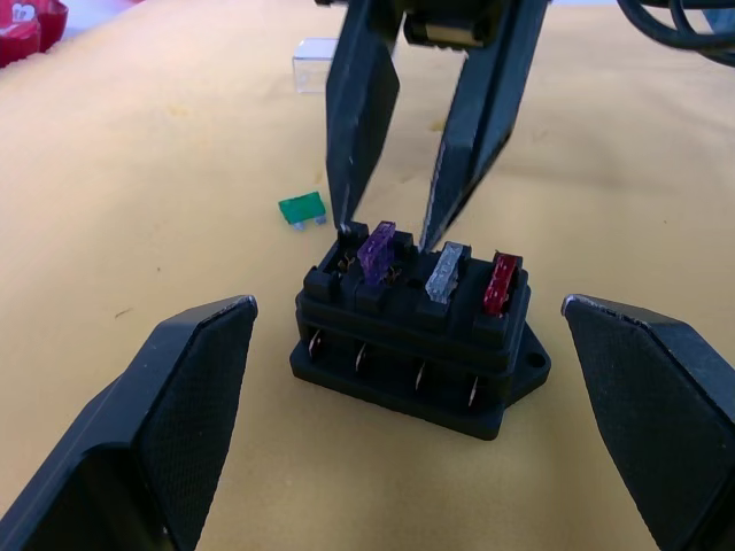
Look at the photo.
the purple fuse at (377,250) camera range: 128 millimetres
depth at the black fuse box at (414,344): 122 millimetres
direct distance point (157,432)–the black fuse box at (414,344): 74 millimetres
the green fuse at (302,209) depth estimate: 200 millimetres
